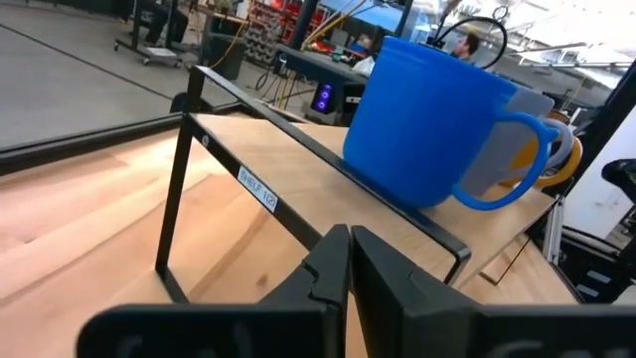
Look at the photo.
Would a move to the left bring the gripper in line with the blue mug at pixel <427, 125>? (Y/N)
N.
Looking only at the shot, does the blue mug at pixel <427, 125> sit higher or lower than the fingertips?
Higher.
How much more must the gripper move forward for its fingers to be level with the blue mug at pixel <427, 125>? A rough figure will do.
8cm.
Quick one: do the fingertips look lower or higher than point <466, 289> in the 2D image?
Higher.
